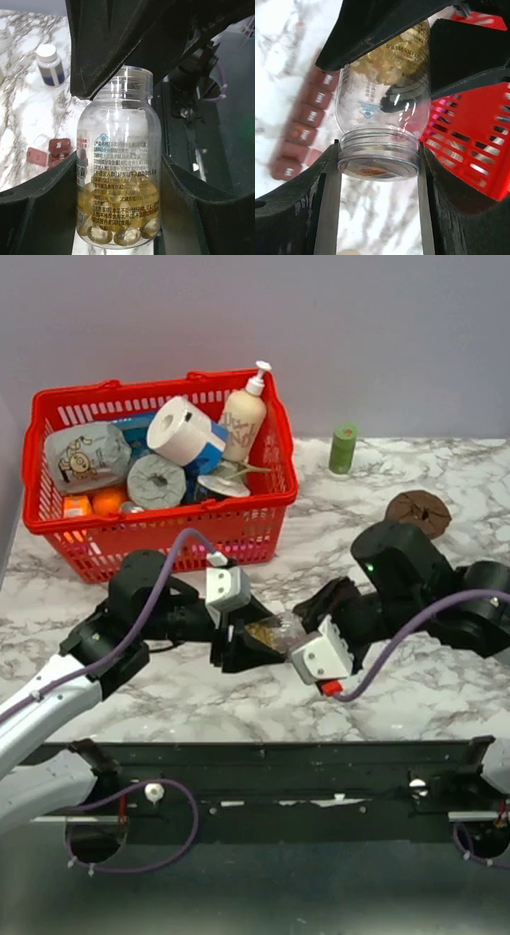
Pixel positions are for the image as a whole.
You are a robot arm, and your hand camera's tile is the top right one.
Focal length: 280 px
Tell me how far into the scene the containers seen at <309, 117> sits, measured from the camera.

about 394 mm

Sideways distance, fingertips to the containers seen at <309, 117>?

left: 110 mm

